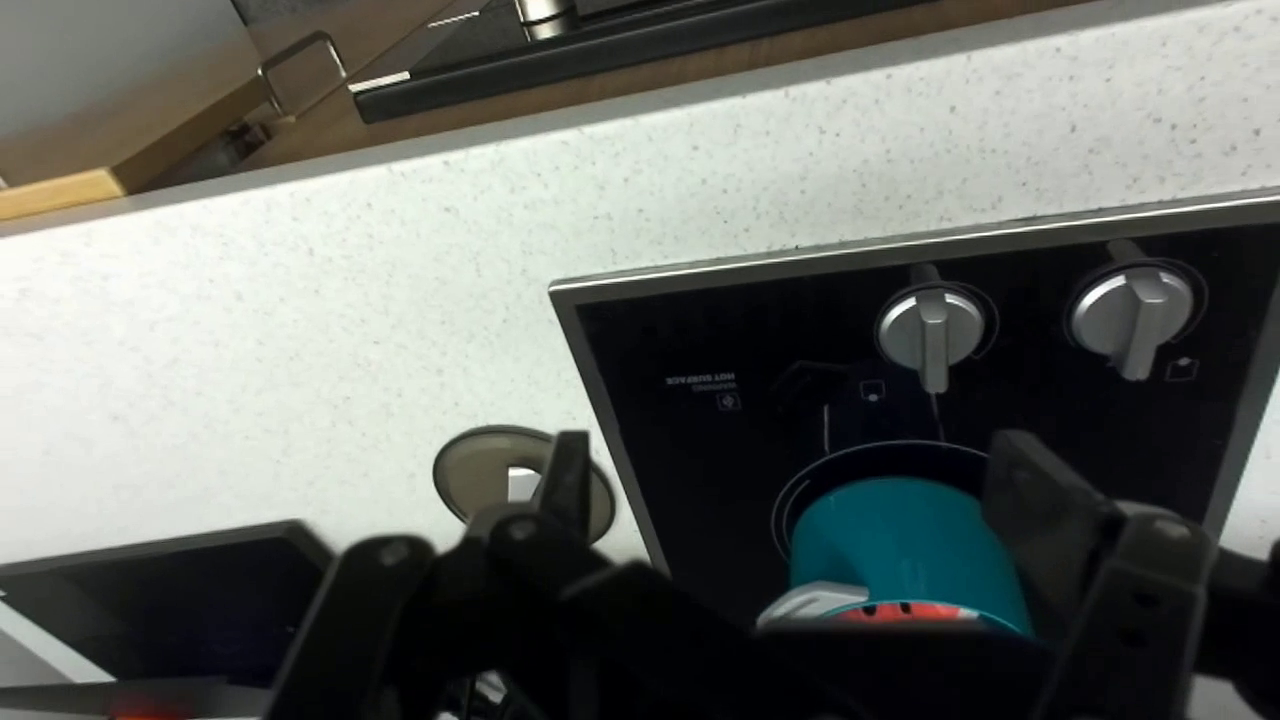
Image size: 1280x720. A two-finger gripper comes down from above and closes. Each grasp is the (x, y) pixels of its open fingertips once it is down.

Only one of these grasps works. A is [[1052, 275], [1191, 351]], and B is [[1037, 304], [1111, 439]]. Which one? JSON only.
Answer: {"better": "A", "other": "slips"}

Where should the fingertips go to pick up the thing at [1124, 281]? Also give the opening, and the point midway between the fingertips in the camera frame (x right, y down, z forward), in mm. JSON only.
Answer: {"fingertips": [[1078, 272], [1176, 344]], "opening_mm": 56, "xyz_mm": [194, -21, 294]}

